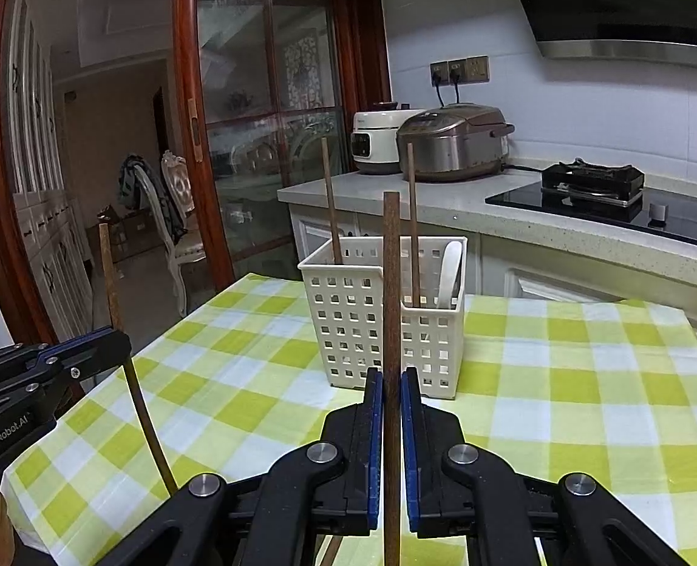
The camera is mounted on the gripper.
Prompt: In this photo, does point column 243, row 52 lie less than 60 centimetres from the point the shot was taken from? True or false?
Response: false

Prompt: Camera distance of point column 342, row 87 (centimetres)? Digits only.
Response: 146.4

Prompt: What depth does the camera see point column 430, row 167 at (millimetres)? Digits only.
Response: 976

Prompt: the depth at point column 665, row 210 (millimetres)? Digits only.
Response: 455

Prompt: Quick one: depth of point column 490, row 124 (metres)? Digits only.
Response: 0.942

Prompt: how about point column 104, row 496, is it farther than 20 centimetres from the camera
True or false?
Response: true

